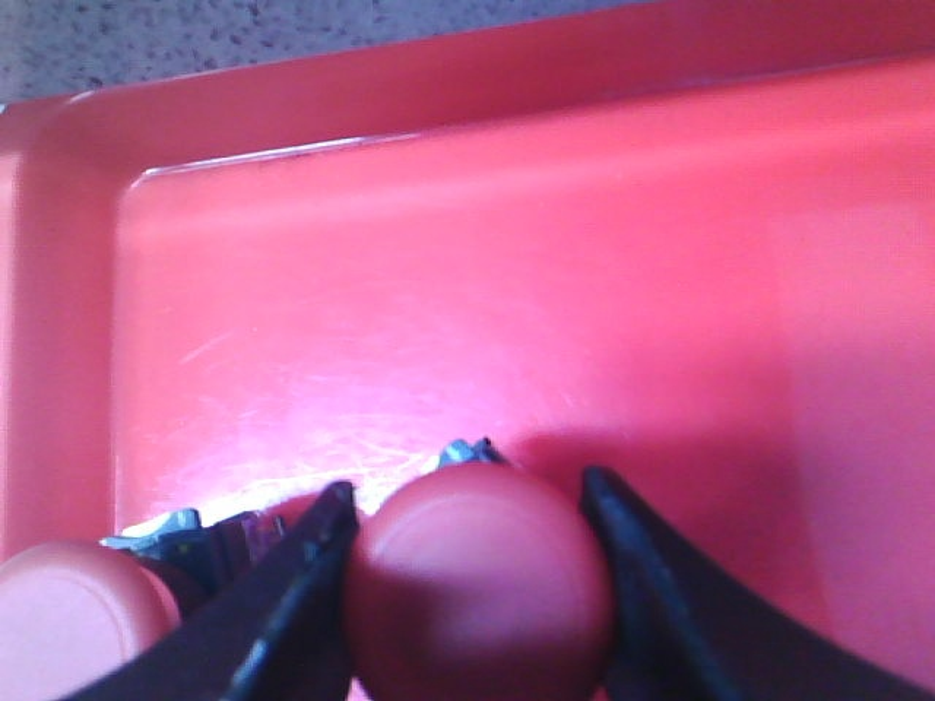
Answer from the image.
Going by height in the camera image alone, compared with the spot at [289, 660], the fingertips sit higher.
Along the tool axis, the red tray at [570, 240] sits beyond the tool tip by 0.097 m.
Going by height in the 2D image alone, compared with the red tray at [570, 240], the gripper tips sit lower.
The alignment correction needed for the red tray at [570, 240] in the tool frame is 0.026 m to the right and 0.025 m up.
